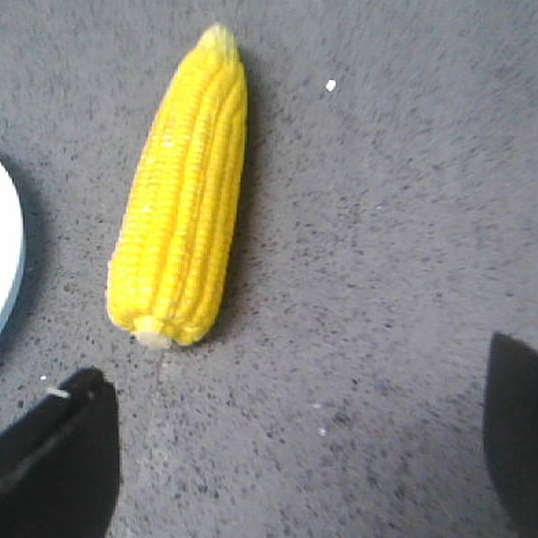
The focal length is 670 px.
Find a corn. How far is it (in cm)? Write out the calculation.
Position in the image: (167, 265)
Edges: (135, 177), (238, 195)
Size in pixels = √((238 − 135)² + (195 − 177)²) = 105 px
Actual size ≈ 4.8 cm
Distance = focal length × actual size ÷ size in pixels = 670 × 4.8 ÷ 105 = 30.6 cm
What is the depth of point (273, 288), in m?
0.317
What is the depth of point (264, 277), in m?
0.321
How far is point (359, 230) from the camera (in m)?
0.327
